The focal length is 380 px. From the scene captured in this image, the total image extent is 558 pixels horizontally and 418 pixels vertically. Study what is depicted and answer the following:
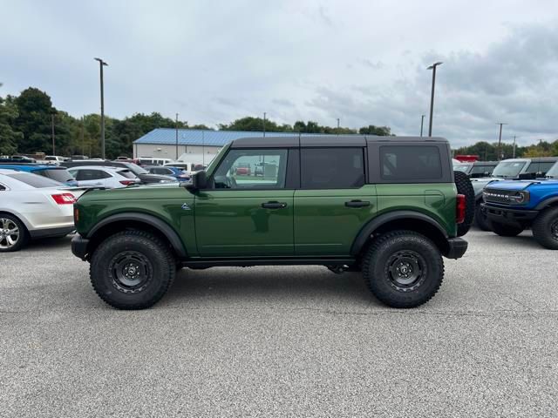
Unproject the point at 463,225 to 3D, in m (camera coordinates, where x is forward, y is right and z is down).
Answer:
(4.73, 2.28, 0.20)

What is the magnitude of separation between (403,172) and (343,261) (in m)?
1.24

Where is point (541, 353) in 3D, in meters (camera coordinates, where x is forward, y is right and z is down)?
(3.31, 2.27, 1.25)

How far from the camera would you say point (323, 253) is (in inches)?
174

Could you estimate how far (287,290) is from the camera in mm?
5020

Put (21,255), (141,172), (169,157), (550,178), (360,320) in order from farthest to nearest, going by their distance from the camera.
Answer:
(169,157) > (141,172) > (550,178) > (21,255) > (360,320)

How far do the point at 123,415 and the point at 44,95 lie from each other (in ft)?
281

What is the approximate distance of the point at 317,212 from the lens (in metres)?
4.29

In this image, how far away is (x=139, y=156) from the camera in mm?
67062

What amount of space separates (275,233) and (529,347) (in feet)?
8.65

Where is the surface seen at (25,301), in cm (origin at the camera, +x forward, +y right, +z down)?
(459, -303, 111)

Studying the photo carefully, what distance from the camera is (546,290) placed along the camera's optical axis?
197 inches

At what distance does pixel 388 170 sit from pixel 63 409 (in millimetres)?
3722

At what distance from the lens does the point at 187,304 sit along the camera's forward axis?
4531mm

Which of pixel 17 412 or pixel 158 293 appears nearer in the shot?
pixel 17 412

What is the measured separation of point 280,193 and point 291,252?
2.25 feet

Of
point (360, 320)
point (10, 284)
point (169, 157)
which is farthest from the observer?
point (169, 157)

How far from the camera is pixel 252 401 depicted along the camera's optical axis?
2643 millimetres

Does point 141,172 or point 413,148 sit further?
point 141,172

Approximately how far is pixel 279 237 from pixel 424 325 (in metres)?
1.77

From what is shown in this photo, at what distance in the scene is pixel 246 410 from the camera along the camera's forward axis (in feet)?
8.36

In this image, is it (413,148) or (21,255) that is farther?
(21,255)

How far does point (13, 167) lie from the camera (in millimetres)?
10164
